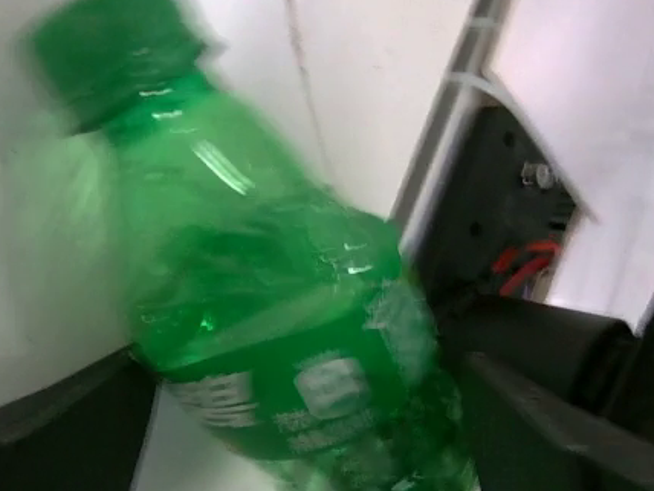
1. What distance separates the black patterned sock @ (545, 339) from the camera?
I don't see any black patterned sock in this image.
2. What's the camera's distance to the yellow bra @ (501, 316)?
This photo doesn't show any yellow bra.
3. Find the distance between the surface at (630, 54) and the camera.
Roughly 12.7 in.
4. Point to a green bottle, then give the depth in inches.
(284, 334), 4.2 in
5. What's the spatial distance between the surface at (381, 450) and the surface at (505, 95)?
Roughly 6.4 in.
